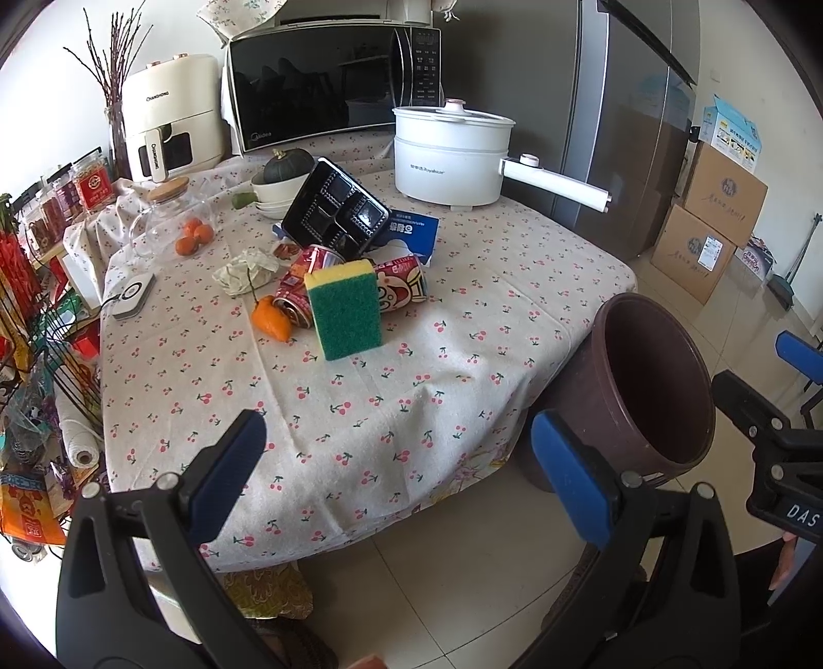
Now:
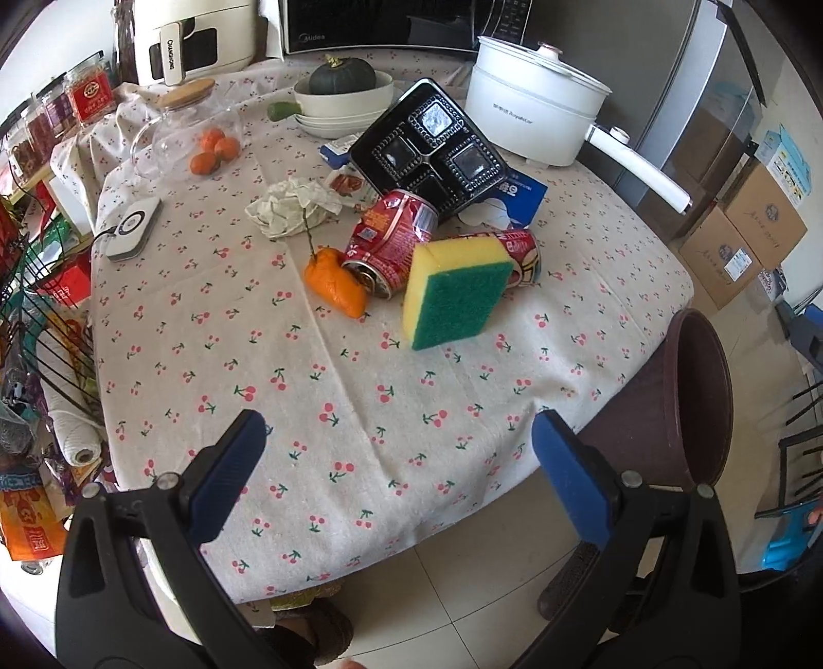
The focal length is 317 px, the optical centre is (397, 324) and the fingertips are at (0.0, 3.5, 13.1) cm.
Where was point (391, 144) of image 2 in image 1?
[313, 214]
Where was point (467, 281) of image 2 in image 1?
[339, 291]
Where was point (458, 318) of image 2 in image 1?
[349, 326]
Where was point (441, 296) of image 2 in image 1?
[322, 305]
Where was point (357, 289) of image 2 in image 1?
[283, 320]
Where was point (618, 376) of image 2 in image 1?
[525, 361]
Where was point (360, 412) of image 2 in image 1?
[282, 406]
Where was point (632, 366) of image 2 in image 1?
[545, 351]
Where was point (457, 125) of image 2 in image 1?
[353, 188]
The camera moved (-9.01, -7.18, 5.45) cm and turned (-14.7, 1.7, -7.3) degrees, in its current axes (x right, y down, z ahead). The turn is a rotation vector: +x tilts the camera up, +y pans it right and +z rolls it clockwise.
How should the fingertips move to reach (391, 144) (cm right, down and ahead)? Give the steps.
In image 1: (313, 214)
Lens distortion: too large to triangulate
Estimated depth ~ 26.1 cm
Right of the camera ~ -0.6 cm
Down from the camera ~ -16.6 cm
Offset = (right, down, depth) - fingertips = (-0.6, -16.6, 26.1) - (0.0, 3.5, 13.1) = (-0.6, -20.1, 13.0) cm
Is that point where the fingertips would close? no
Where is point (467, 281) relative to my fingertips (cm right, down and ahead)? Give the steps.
In image 1: (339, 291)
Lens distortion: small
With the camera's turn undone = (339, 291) rotated by (14.7, -1.7, 7.3) degrees = (335, 196)
Disparity in x = 335 - 467 = -132 px
Pixels from centre = 335 - 397 = -62 px
Depth = (focal length * move right - pixels from centre * move ahead) / disparity = (317 * (-9.01) - (-62) * 5.45) / (-132) = (-2856.17 - (-337.9)) / (-132) = -2518.27 / (-132) = 19.1 cm
Right of the camera = (x - centre x) * depth / focal length = (467 - 397) * 19.1 / 317 = 4.2 cm
Down from the camera = (y - centre y) * depth / focal length = (281 - 324) * 19.1 / 317 = -2.6 cm
Offset = (right, down, depth) - fingertips = (4.2, -2.6, 19.1) - (0.0, 3.5, 13.1) = (4.2, -6.1, 6.0) cm
Is that point where the fingertips would close? no
